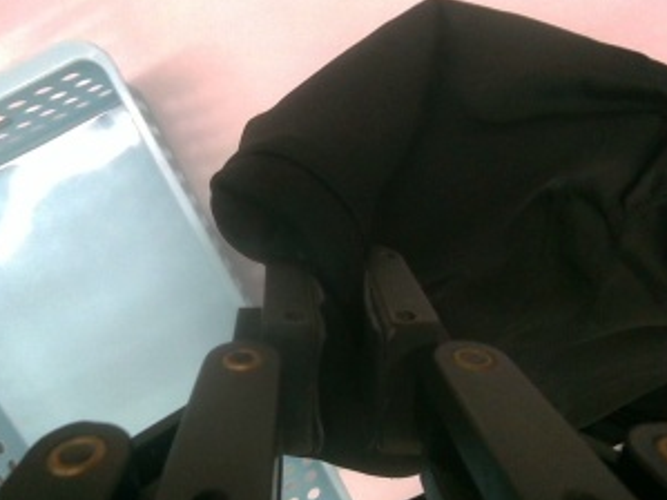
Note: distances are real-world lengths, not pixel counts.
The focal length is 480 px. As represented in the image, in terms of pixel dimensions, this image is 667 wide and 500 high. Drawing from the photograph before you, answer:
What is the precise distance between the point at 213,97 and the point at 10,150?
125 mm

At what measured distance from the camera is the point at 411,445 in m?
0.08

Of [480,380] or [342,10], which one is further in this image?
[342,10]

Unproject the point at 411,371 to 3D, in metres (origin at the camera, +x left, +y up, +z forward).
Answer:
(-0.013, -0.020, 0.081)

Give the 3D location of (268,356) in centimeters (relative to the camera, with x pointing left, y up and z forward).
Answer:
(1.0, -1.6, 7.2)

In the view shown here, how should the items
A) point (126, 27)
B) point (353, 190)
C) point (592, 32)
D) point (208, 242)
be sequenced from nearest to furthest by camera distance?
1. point (353, 190)
2. point (208, 242)
3. point (126, 27)
4. point (592, 32)

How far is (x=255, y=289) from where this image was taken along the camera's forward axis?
0.32m

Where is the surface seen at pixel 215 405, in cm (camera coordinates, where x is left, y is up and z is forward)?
(1.5, -2.0, 6.1)

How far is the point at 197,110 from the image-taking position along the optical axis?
0.965 feet

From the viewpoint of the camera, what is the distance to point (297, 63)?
29.9 cm

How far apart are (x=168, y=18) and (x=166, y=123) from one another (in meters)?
0.06

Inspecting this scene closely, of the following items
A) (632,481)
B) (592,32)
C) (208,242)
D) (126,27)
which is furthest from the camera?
(592,32)

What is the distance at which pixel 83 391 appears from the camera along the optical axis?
0.32 meters

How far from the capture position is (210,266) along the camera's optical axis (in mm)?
312

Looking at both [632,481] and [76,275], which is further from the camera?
[76,275]

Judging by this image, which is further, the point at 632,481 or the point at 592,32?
the point at 592,32

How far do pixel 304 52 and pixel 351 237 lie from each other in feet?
0.76

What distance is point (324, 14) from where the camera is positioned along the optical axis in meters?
0.30

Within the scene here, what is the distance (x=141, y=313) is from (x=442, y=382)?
0.924 feet

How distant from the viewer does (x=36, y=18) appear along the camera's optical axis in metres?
0.27

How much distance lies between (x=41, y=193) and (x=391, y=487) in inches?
13.00

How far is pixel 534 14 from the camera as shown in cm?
31.9

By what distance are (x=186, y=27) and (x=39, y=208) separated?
0.14 m
